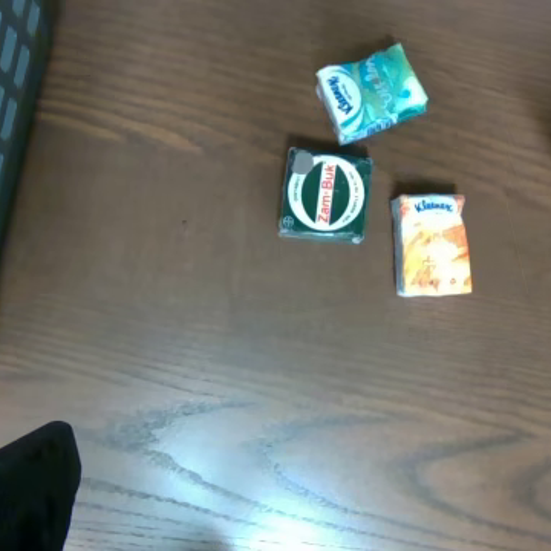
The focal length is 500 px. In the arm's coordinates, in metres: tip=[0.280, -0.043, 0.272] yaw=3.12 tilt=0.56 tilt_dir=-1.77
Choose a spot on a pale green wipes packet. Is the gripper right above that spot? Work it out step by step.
Pale green wipes packet: at (369, 91)
Going straight down, the gripper lands at: (270, 356)
Gap right in the picture ≈ 0.066 m
Gap up in the picture ≈ 0.191 m
Picture right, in the arm's axes = (cos(yaw), sin(yaw)) = (cos(3.12), sin(3.12)) = (-1.000, 0.022)
Picture up, in the arm's axes = (-sin(yaw), cos(yaw)) = (-0.022, -1.000)
Move = gap right · picture right + gap up · picture up = 0.066 · (-1.000, 0.022) + 0.191 · (-0.022, -1.000) = (-0.070, -0.190) m
New position = tip + move = (0.280, -0.043) + (-0.070, -0.190) = (0.210, -0.233) m
Length of the move = √((-0.070)² + (-0.190)²) = 0.202 m
Lined up (within 0.02 m)? 0.202 ≥ 0.02, so no
